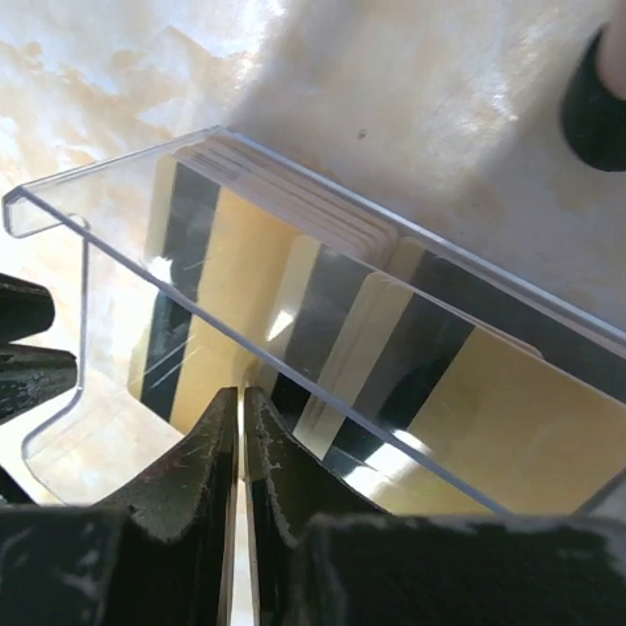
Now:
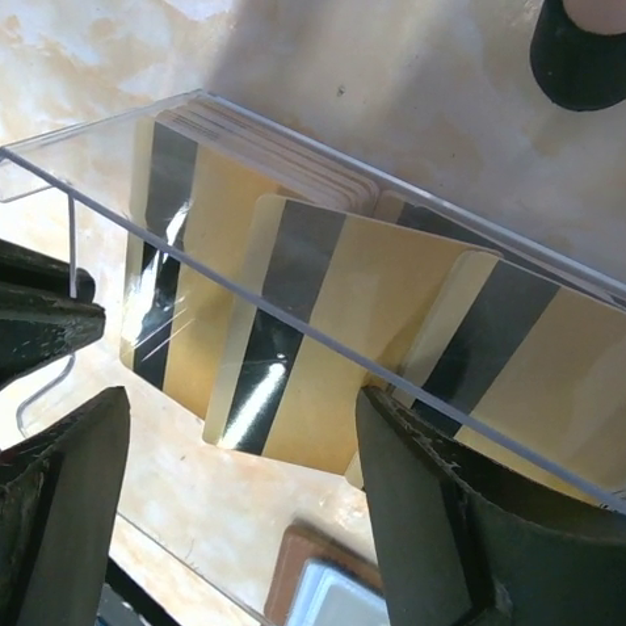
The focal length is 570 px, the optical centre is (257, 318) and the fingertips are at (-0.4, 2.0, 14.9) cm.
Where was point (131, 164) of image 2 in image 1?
[150, 203]
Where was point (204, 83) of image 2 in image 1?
[223, 119]
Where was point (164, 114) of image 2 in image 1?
[183, 152]
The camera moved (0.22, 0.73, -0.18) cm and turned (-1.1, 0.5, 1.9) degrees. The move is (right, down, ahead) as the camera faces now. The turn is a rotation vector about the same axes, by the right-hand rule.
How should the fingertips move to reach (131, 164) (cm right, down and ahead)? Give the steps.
Match in image 1: (150, 203)
Lens distortion: small
With the camera's turn undone = (150, 203) rotated by (1.1, -0.5, -1.9) degrees = (140, 195)
Parallax in y = 195 - 164 = 31 px
Pixels from centre = 195 - 318 = -123 px
Depth = (focal length * move down - pixels from centre * move ahead) / parallax = (570 * 0.73 - (-123) * (-0.18)) / 31 = (416.1 - 22.14) / 31 = 393.96 / 31 = 12.7 cm
Right of the camera = (x - centre x) * depth / focal length = (131 - 257) * 12.7 / 570 = -2.8 cm
Down from the camera = (y - centre y) * depth / focal length = (164 - 318) * 12.7 / 570 = -3.4 cm
From the fingertips = (right, down, depth) - fingertips = (-2.8, -3.4, 12.7) - (-0.4, 2.0, 14.9) = (-2.4, -5.4, -2.2) cm
Between the fingers? no
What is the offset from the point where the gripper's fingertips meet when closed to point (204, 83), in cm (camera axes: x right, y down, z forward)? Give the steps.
Match in image 1: (223, 119)
Lens distortion: small
With the camera's turn undone = (223, 119) rotated by (1.1, -0.5, -1.9) degrees = (211, 108)
Parallax in y = 108 - 83 = 25 px
Pixels from centre = 108 - 318 = -210 px
Depth = (focal length * move down - pixels from centre * move ahead) / parallax = (570 * 0.73 - (-210) * (-0.18)) / 25 = (416.1 - 37.8) / 25 = 378.3 / 25 = 15.1 cm
Right of the camera = (x - centre x) * depth / focal length = (204 - 257) * 15.1 / 570 = -1.4 cm
Down from the camera = (y - centre y) * depth / focal length = (83 - 318) * 15.1 / 570 = -6.2 cm
From the fingertips = (right, down, depth) - fingertips = (-1.4, -6.2, 15.1) - (-0.4, 2.0, 14.9) = (-1.0, -8.2, 0.2) cm
Between the fingers? no
